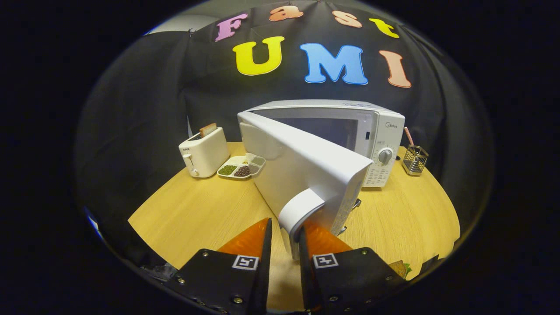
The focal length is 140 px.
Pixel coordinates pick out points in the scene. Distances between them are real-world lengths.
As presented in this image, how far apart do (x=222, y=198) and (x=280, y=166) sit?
29.4 cm

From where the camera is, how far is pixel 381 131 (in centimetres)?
25.4

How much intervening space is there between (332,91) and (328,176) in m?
0.71

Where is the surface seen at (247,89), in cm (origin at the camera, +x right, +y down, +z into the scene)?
(-20.3, -46.9, 68.5)

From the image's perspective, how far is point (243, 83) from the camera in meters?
0.66

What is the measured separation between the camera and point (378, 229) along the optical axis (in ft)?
0.78

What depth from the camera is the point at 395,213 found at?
260 mm

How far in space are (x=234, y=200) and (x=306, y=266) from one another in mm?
347

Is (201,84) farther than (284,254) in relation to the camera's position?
Yes

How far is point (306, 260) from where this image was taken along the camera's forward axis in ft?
0.24

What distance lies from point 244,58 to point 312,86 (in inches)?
17.15

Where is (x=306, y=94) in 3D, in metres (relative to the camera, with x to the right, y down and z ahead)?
(0.116, -0.410, 0.660)

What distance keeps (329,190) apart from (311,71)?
2.448 feet

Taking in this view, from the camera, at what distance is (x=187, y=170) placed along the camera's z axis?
1.817ft

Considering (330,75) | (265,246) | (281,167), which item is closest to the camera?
(265,246)

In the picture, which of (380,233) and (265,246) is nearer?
(265,246)

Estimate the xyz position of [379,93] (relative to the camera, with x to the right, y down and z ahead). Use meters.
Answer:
(0.505, -0.422, 0.541)

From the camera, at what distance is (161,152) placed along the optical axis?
0.62 m

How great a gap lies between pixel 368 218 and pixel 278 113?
0.36 m

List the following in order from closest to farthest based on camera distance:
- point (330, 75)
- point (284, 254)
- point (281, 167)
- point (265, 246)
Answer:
point (265, 246) → point (281, 167) → point (284, 254) → point (330, 75)

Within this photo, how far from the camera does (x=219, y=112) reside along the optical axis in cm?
77.3

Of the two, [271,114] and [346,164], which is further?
[271,114]

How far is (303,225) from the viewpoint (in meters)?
0.12
